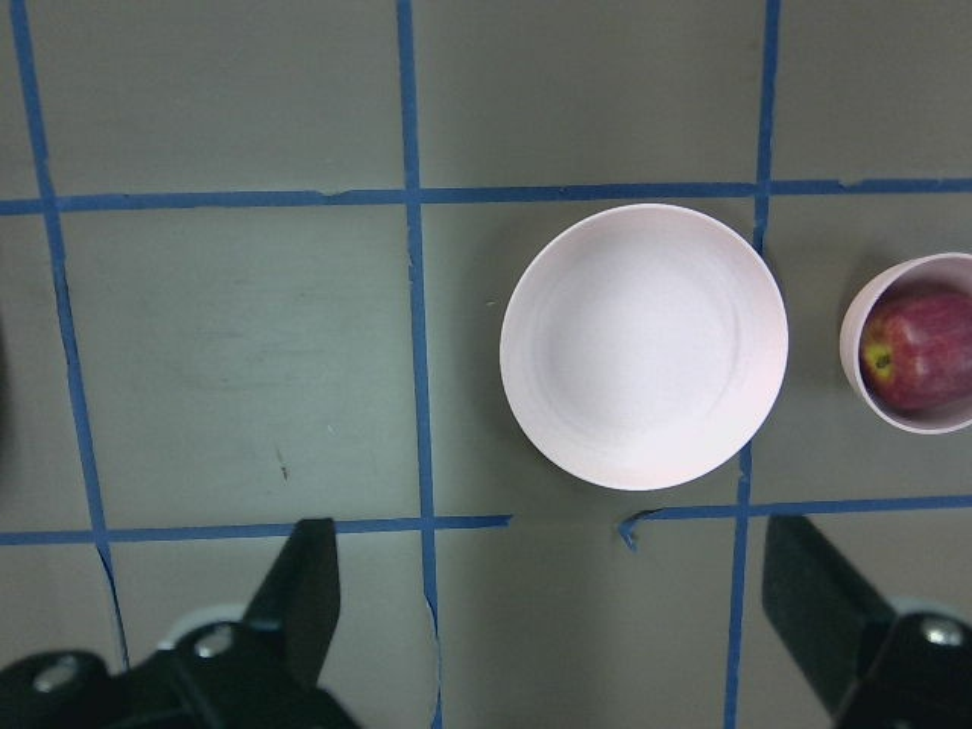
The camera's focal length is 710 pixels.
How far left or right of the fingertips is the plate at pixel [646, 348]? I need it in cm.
Right: 8.4 centimetres
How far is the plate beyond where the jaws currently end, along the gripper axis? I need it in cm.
34.2 centimetres
